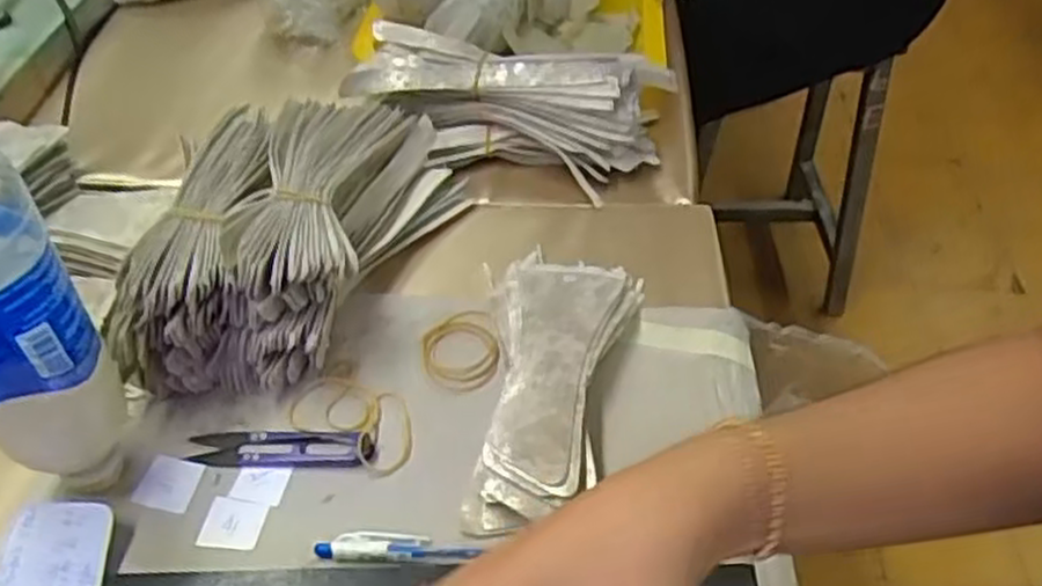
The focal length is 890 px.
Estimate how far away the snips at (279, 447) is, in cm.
48.9
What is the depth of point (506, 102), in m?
0.642
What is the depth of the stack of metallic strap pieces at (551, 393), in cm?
51.2
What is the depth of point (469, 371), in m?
0.542
